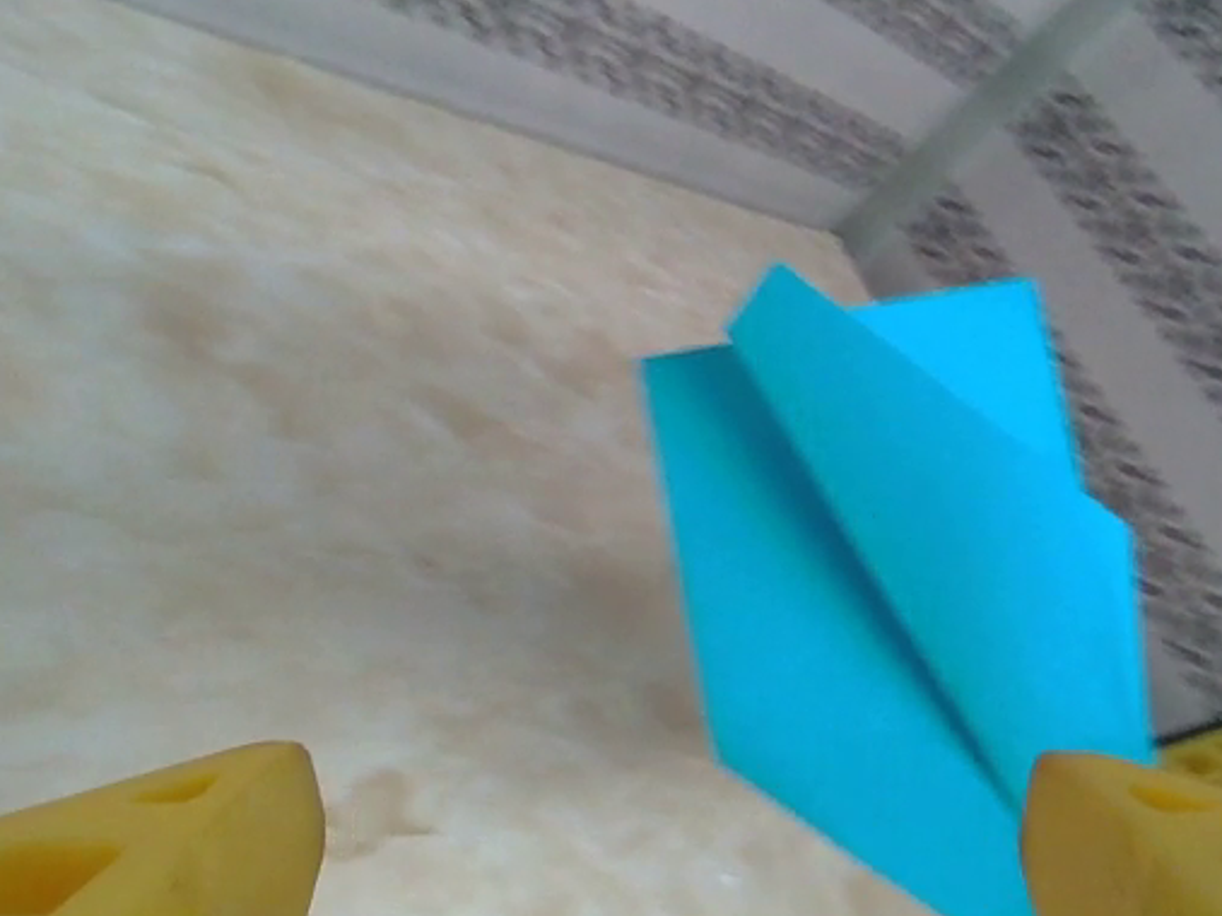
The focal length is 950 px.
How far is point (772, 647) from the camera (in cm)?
21.9
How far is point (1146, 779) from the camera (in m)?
0.083
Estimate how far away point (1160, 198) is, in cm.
76.2
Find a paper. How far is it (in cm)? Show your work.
Location: (907, 579)
Edges: (698, 662), (1132, 584)
Apparent size = sqrt((1132 - 698)^2 + (662 - 584)^2) = 441 px
Physical size ≈ 9.7 cm
Distance = focal length * physical size / apparent size = 950 * 9.7 / 441 = 20.9 cm
